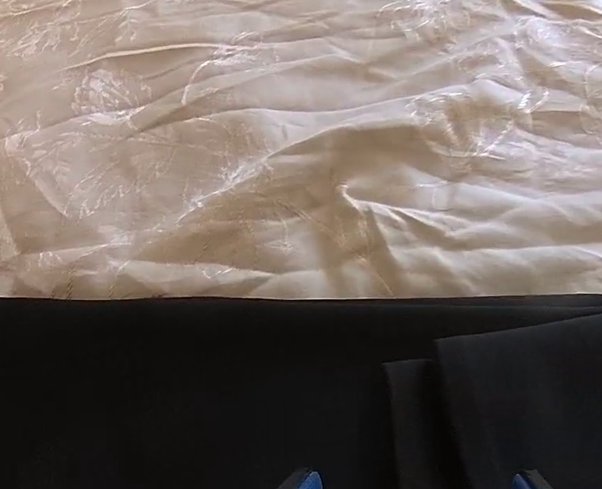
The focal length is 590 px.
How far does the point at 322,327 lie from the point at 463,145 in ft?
0.451

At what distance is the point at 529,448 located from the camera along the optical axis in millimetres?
209

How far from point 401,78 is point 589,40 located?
15.0 cm

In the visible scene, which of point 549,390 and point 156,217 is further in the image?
point 156,217

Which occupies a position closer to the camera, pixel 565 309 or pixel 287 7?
pixel 565 309

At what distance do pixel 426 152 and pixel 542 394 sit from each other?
15.0 centimetres

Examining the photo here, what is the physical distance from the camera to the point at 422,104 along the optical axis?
1.095 ft

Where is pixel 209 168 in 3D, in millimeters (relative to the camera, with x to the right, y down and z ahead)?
(-51, -43, 322)

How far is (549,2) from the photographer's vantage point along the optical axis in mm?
399

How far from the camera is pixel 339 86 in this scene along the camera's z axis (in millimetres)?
350

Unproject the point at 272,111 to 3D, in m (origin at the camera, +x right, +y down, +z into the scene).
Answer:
(-0.018, -0.079, 0.341)

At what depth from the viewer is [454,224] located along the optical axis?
28.9cm

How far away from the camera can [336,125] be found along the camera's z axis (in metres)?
0.325

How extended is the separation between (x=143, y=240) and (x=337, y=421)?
0.140 meters

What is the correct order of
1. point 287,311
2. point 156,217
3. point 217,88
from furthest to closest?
point 217,88 → point 156,217 → point 287,311

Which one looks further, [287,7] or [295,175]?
[287,7]

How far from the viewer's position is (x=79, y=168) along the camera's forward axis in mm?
333

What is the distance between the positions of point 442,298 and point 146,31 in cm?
29.4

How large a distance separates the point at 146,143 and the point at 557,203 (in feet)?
0.771

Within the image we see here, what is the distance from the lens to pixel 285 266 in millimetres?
283

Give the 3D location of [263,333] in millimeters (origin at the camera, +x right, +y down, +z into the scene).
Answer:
(-17, 38, 255)

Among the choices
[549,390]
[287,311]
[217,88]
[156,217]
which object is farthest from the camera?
[217,88]

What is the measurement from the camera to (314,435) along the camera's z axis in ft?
0.749
